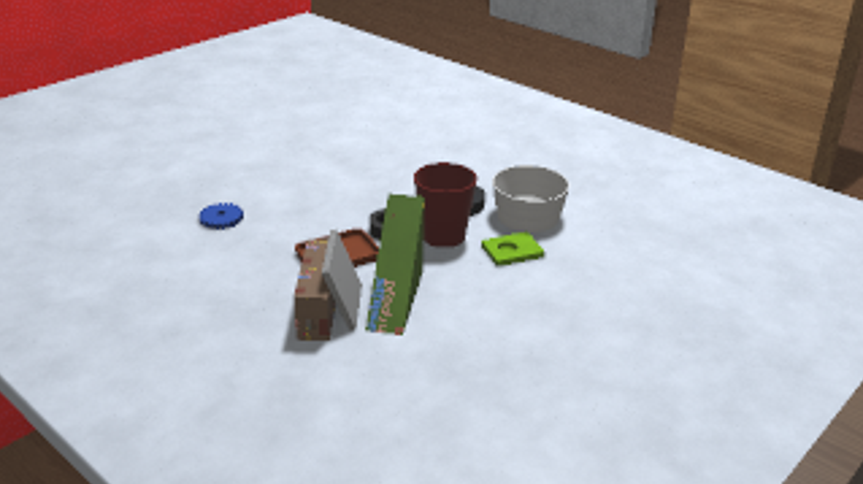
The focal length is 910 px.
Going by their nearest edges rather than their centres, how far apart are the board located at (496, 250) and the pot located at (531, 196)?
1 cm
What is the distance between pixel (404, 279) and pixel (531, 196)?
31 cm
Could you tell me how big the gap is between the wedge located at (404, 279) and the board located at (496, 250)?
9 cm
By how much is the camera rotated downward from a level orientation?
32°
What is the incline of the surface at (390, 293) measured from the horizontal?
39°
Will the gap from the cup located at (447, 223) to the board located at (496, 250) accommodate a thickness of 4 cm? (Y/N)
N
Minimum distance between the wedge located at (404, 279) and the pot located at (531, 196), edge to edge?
15 cm
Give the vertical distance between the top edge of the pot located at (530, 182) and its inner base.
4 cm
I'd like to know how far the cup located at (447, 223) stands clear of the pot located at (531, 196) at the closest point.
4 cm
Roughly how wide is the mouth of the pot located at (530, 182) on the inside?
10 cm
